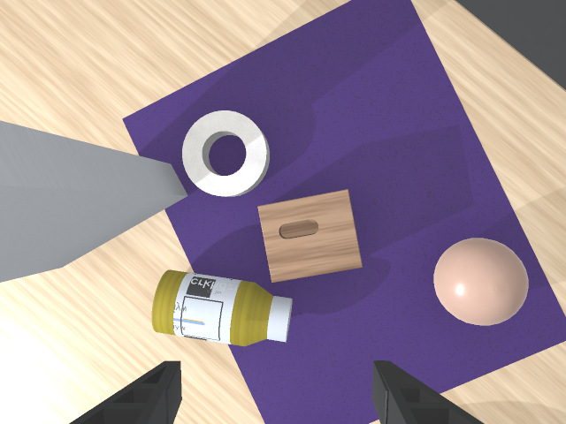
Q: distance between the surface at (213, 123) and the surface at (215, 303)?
~5.0 inches.
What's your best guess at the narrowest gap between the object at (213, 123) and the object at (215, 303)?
~2.2 inches.
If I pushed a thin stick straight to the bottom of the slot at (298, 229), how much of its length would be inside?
~0.4 inches.
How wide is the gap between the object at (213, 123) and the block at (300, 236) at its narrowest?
~0.6 inches.
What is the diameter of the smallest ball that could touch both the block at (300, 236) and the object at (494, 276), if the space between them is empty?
~1.9 inches.
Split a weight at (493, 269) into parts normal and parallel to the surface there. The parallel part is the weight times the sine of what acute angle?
~23 deg.
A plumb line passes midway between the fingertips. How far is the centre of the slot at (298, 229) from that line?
~1.7 inches.
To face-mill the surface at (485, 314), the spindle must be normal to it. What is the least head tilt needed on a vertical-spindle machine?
~39 deg.
